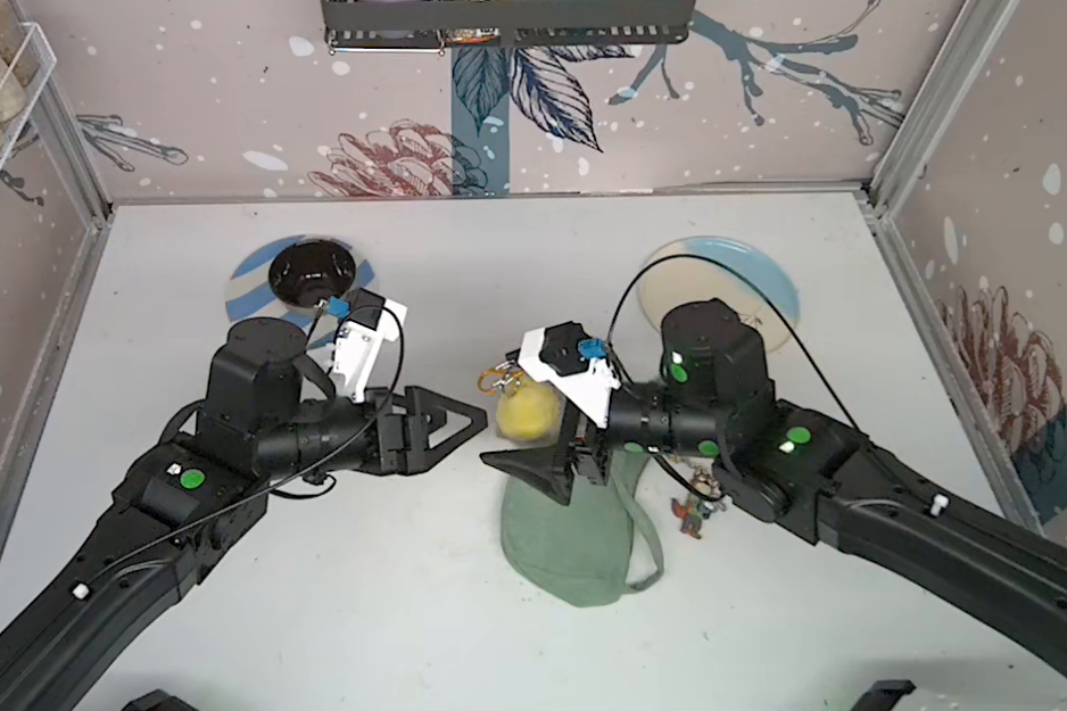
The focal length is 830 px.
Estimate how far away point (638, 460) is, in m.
0.943
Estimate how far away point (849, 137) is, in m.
1.247
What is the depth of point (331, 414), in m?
0.640
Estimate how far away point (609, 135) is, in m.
1.236
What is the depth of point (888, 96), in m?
1.191
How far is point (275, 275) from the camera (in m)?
1.073
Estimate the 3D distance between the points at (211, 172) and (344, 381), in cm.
68.3
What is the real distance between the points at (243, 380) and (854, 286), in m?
0.907
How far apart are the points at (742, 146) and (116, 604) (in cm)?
107.7
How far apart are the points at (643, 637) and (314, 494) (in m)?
0.403
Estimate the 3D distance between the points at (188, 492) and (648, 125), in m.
0.903
